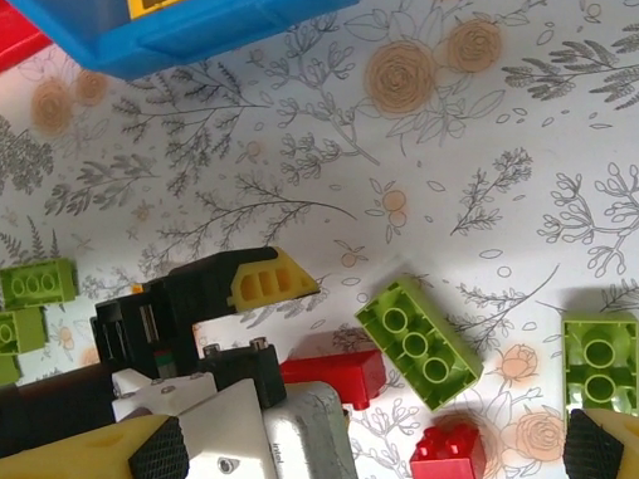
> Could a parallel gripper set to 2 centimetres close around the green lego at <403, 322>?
No.
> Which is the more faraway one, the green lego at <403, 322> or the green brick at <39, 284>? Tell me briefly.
The green brick is more distant.
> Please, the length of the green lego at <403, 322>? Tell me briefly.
That's around 6.3 centimetres.
